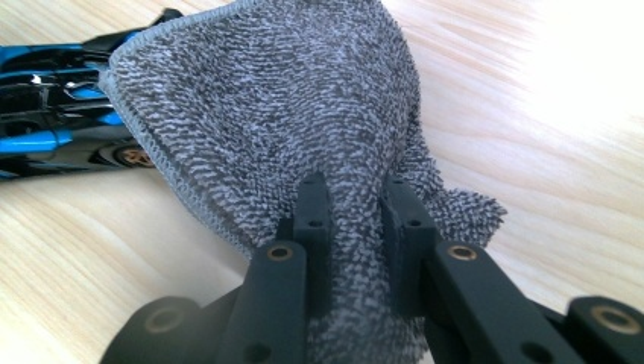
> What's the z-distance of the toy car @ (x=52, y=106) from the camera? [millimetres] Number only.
138
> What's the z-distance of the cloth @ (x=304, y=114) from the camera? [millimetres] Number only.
102
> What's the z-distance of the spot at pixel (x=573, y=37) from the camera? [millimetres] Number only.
182
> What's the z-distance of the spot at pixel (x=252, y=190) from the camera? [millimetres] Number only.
91
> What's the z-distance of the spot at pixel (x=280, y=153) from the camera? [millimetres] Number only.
98
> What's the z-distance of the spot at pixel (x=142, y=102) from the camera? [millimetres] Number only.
92
